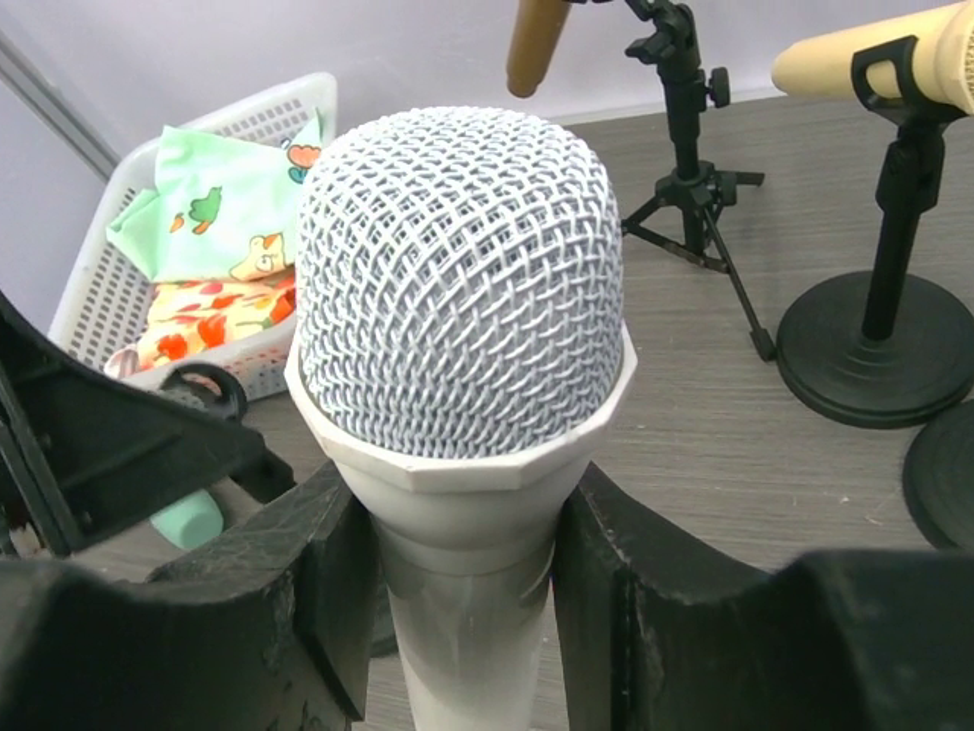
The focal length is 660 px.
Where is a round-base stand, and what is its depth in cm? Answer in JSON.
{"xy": [875, 384], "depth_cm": 38.3}
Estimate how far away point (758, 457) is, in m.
0.401
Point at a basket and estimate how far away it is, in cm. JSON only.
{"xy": [101, 320], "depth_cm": 58.9}
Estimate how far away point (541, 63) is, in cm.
45.5
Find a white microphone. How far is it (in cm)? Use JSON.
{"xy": [463, 358], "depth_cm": 7.7}
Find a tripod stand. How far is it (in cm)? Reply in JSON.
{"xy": [696, 189], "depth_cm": 41.8}
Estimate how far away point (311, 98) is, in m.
0.654
